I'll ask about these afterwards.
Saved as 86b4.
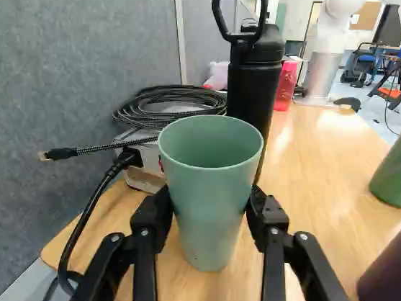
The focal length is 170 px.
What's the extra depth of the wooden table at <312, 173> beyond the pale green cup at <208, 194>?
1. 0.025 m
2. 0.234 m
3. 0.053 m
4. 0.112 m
2
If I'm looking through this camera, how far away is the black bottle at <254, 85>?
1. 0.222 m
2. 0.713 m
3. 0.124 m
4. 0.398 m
1
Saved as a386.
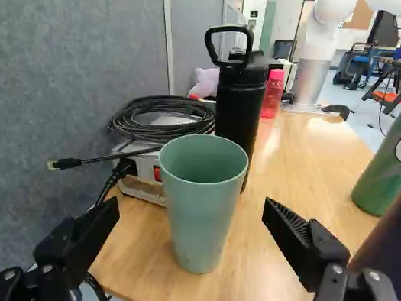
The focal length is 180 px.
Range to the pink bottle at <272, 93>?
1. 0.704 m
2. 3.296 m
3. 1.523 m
1
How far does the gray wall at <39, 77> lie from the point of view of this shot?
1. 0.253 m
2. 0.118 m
1
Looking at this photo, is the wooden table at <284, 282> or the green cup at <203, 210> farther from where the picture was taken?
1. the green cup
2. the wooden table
2
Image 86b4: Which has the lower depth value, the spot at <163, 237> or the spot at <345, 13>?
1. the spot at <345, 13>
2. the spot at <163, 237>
2
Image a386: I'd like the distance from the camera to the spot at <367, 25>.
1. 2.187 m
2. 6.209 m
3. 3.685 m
2
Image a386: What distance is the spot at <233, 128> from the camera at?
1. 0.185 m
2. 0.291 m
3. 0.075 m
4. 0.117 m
2
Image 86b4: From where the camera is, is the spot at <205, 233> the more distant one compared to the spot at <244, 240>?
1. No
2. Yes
1
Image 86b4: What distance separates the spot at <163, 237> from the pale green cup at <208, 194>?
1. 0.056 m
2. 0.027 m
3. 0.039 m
1
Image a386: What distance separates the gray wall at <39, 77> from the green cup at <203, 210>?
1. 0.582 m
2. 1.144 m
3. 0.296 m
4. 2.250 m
3
